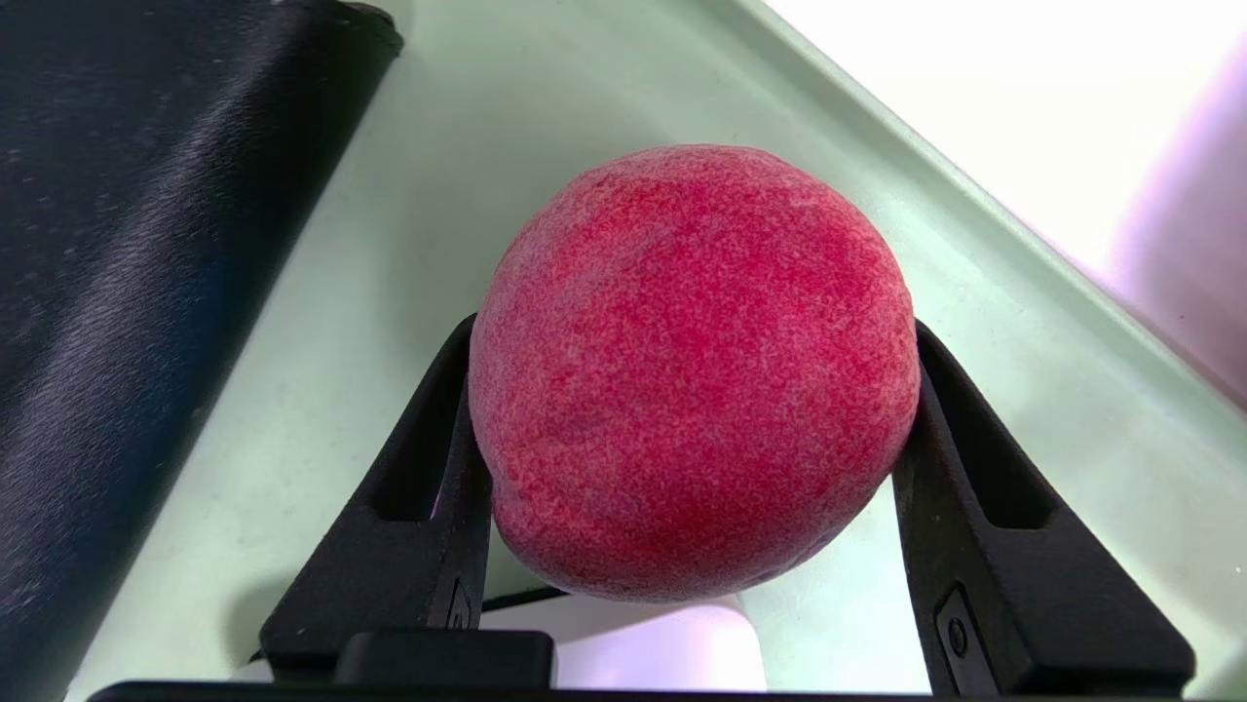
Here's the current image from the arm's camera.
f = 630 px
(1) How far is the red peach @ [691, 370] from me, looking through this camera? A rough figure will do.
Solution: 8cm.
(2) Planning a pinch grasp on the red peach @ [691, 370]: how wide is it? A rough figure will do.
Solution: 6cm.
